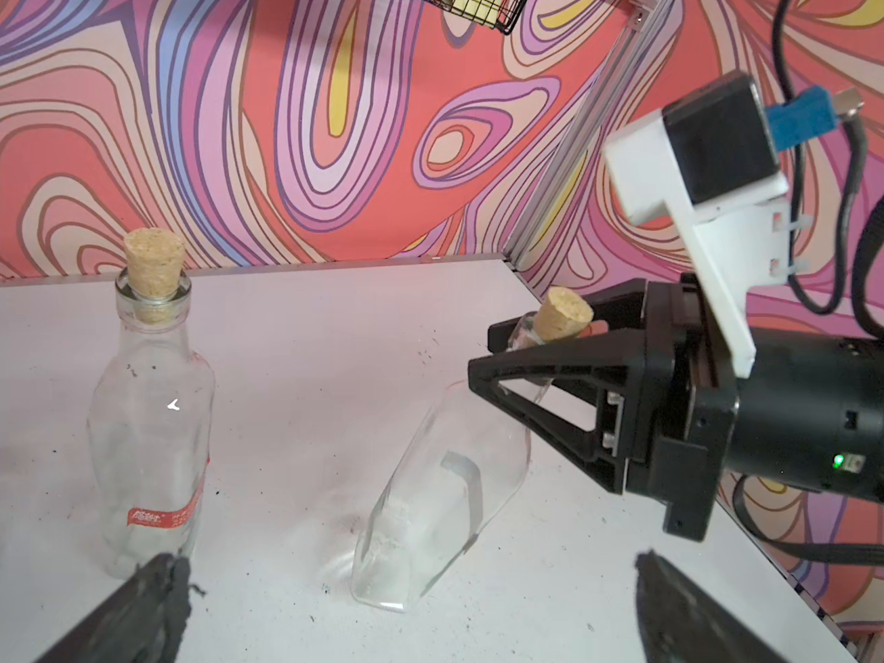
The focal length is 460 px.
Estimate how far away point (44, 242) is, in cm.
50.3
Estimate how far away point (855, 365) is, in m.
0.161
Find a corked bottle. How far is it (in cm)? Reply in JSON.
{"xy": [152, 398], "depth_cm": 22.4}
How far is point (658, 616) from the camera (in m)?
0.085
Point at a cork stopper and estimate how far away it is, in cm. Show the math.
Pixel: (563, 316)
Opposite edges: (539, 336), (579, 296)
Apparent size = sqrt((579 - 539)^2 + (336 - 296)^2) = 57 px
Actual size: about 2.5 cm
Distance from the camera = focal length * actual size / apparent size = 460 * 2.5 / 57 = 20.2 cm
